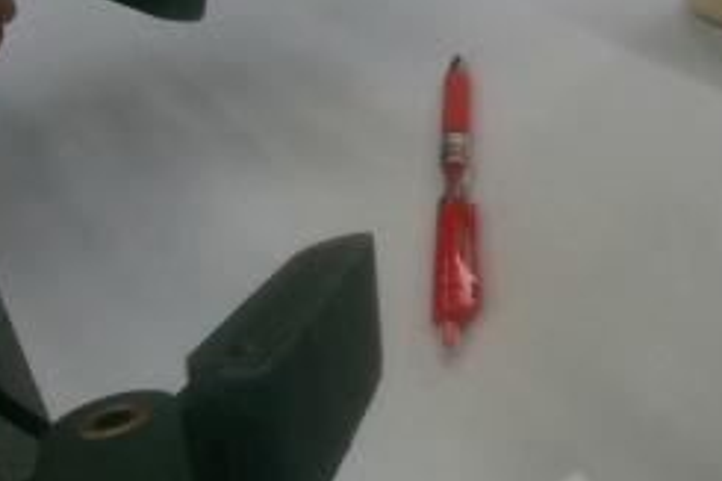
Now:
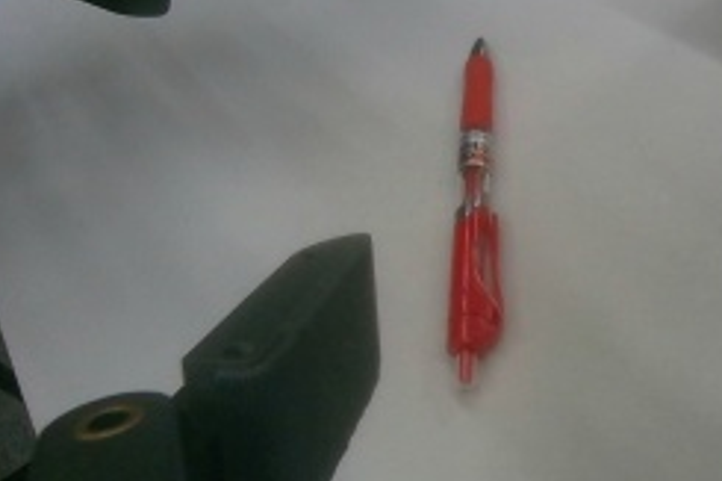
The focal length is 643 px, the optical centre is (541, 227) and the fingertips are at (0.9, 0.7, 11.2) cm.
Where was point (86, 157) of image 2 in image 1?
[103, 174]
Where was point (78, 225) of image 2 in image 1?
[94, 236]
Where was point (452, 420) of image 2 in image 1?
[437, 383]
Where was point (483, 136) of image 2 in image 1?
[461, 137]
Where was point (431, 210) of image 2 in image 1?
[416, 203]
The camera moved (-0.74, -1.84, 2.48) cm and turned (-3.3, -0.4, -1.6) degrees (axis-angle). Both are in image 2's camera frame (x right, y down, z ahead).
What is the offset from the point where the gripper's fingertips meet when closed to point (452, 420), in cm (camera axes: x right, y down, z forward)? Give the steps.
Match in image 1: (437, 383)
Lens distortion: small
Corrected for the turn = (437, 383) rotated by (3.3, 0.4, 1.6) degrees = (439, 341)
Shift in y = 341 − 420 = -79 px
Pixels from centre = 341 − 227 = 114 px
Depth = (focal length × move down − pixels from centre × move ahead) / shift = (643 × (-1.84) − 114 × 2.48) / (-79) = (-1183.12 − 282.72) / (-79) = -1465.84 / (-79) = 18.6 cm
Right of the camera = (x − centre x) × depth / focal length = (452 − 541) × 18.6 / 643 = -2.6 cm
Down from the camera = (y − centre y) × depth / focal length = (420 − 227) × 18.6 / 643 = 5.6 cm
Offset = (right, down, depth) − fingertips = (-2.6, 5.6, 18.6) − (0.9, 0.7, 11.2) = (-3.5, 4.9, 7.4) cm
Between the fingers? no
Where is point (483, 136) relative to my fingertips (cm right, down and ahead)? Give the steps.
Match in image 1: (461, 137)
Lens distortion: small
Corrected for the turn = (461, 137) rotated by (3.3, 0.4, 1.6) degrees = (468, 97)
Shift in y = 97 − 136 = -39 px
Pixels from centre = 97 − 227 = -130 px
Depth = (focal length × move down − pixels from centre × move ahead) / shift = (643 × (-1.84) − (-130) × 2.48) / (-39) = (-1183.12 − (-322.4)) / (-39) = -860.72 / (-39) = 22.1 cm
Right of the camera = (x − centre x) × depth / focal length = (483 − 541) × 22.1 / 643 = -2.0 cm
Down from the camera = (y − centre y) × depth / focal length = (136 − 227) × 22.1 / 643 = -3.1 cm
Offset = (right, down, depth) − fingertips = (-2.0, -3.1, 22.1) − (0.9, 0.7, 11.2) = (-2.9, -3.8, 10.9) cm
Between the fingers? no
